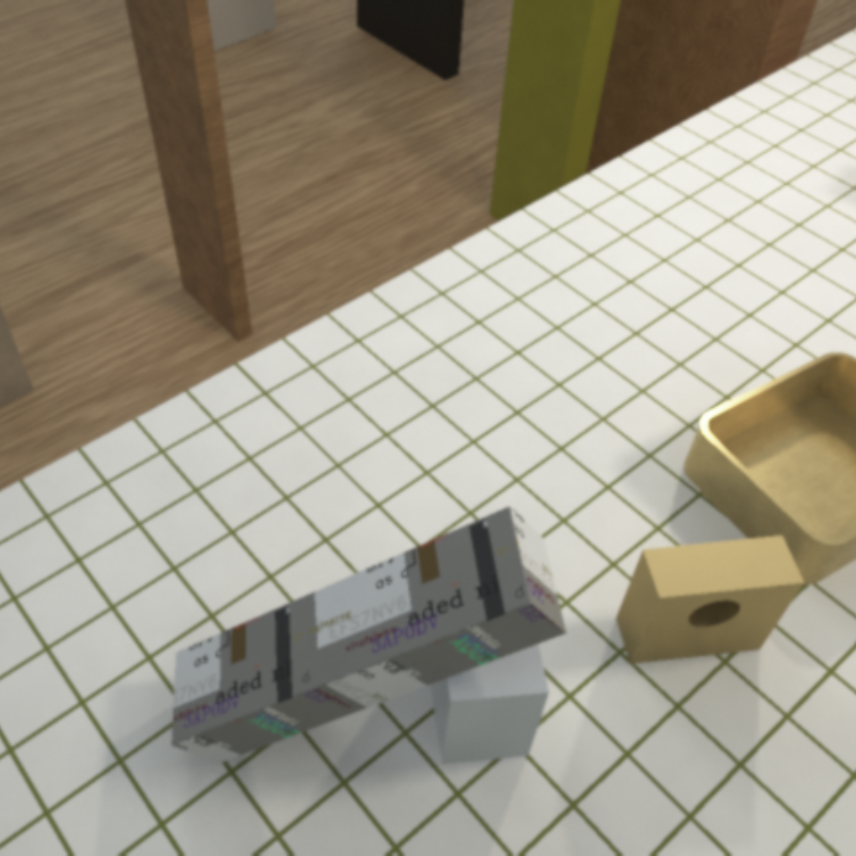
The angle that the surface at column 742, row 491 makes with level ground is 90°.
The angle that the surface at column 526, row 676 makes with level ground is 0°.
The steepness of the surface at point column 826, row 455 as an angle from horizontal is 0°.
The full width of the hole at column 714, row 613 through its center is 2.6 cm.
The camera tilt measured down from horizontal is 50°.
